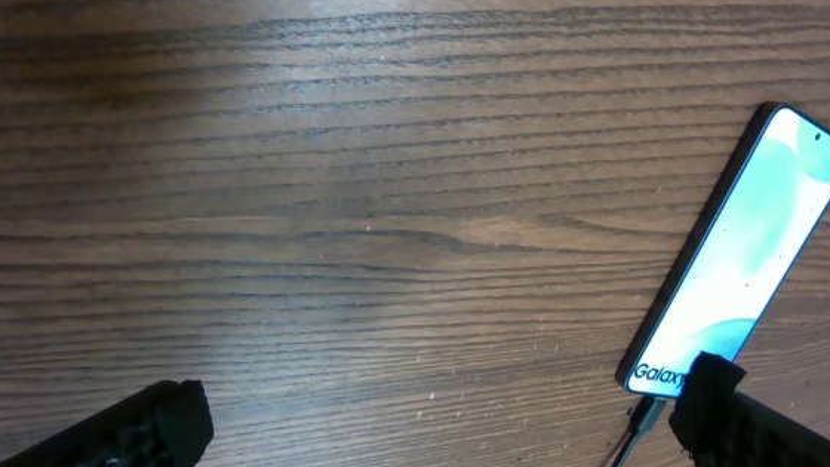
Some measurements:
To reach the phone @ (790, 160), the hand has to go right.
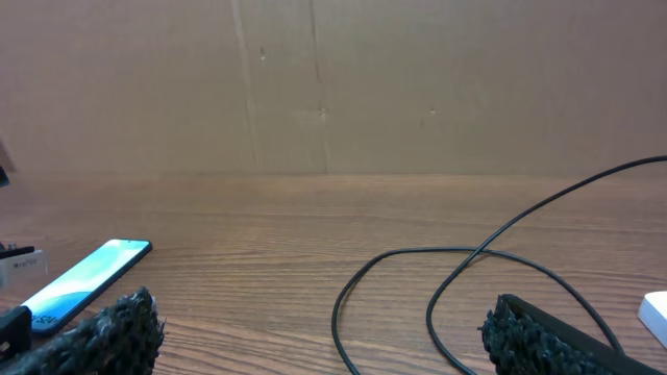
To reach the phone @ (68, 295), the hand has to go left.
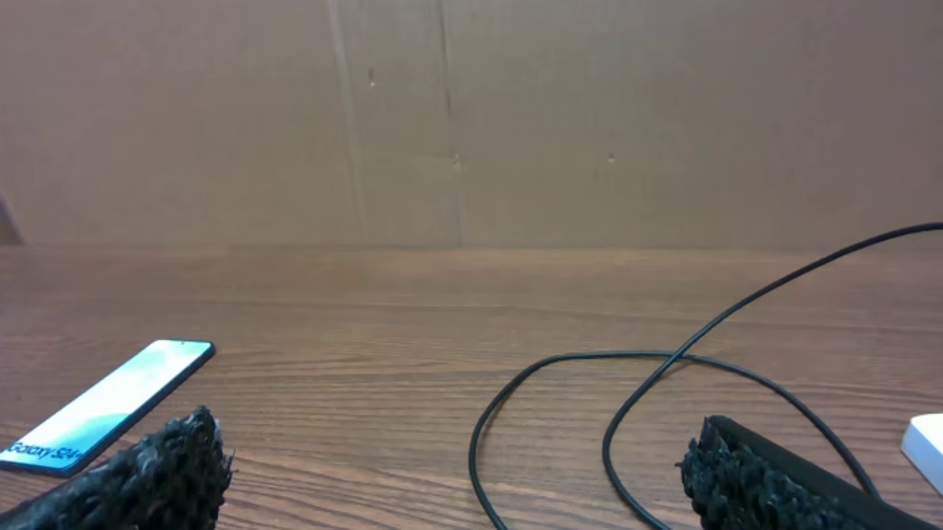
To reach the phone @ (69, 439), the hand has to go left.
